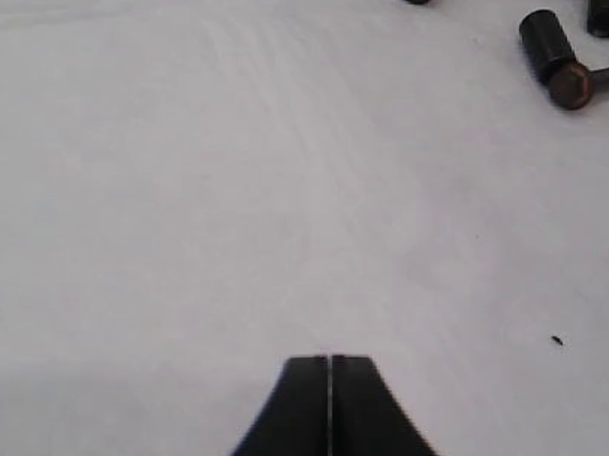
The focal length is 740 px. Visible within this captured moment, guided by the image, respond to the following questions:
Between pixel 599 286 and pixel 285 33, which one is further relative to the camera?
pixel 285 33

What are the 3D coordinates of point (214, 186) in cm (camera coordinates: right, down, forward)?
(-3.3, -1.5, 27.1)

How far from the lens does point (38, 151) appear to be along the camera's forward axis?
0.264 meters

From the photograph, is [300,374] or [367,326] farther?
[367,326]

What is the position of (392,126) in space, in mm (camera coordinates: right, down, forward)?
(37, -43, 309)

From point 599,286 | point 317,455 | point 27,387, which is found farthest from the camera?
point 599,286

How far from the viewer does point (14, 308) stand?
22.7cm

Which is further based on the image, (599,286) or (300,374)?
(599,286)

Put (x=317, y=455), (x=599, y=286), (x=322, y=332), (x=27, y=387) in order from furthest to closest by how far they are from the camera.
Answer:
(x=599, y=286) → (x=322, y=332) → (x=27, y=387) → (x=317, y=455)

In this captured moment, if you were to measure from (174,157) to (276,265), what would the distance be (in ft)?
0.190

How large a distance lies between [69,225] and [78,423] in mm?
69

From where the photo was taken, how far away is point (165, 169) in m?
0.270

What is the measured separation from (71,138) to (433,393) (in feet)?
0.512

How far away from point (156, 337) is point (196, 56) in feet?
0.434

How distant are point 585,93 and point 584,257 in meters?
0.087

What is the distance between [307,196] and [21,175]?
0.100 meters

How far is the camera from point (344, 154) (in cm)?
29.3

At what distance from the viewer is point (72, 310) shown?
0.757 ft

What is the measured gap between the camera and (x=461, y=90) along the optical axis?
0.332 meters

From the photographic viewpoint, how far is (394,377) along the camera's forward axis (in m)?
0.239

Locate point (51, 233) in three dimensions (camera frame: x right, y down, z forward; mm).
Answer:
(-83, 2, 245)

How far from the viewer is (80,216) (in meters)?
0.252

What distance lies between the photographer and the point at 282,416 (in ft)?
0.312
